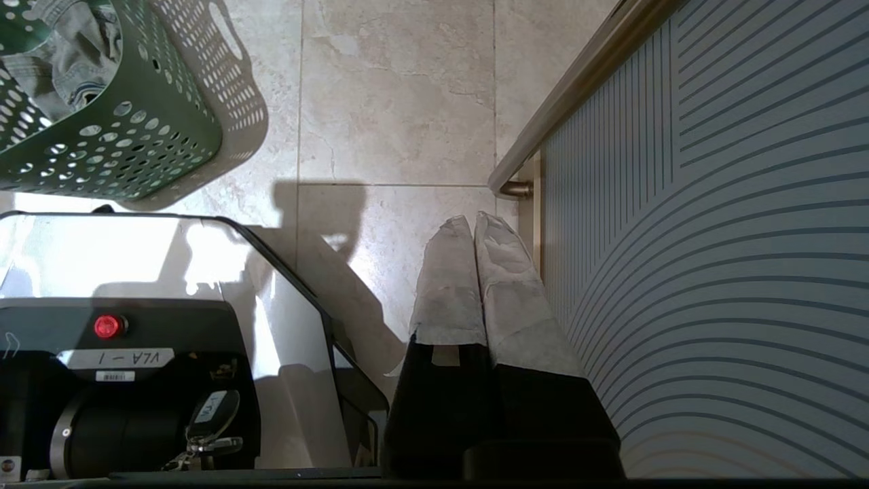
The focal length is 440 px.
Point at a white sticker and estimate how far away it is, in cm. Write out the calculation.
Pixel: (104, 357)
Edges: (58, 360), (173, 357)
Apparent size = √((173 − 58)² + (360 − 357)²) = 115 px
True size ≈ 12.2 cm
Depth = focal length × true size ÷ apparent size = 440 × 12.2 ÷ 115 = 46.7 cm
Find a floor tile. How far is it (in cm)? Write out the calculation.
Pixel: (399, 55)
Edges: (302, 92), (492, 92)
Apparent size = 492 − 302 = 190 px
True size ≈ 32.1 cm
Depth = focal length × true size ÷ apparent size = 440 × 32.1 ÷ 190 = 74.3 cm
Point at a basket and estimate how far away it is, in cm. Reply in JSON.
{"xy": [140, 138], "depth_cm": 51.7}
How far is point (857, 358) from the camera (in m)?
0.178
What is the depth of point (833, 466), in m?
0.189
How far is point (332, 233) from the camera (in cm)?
72.0
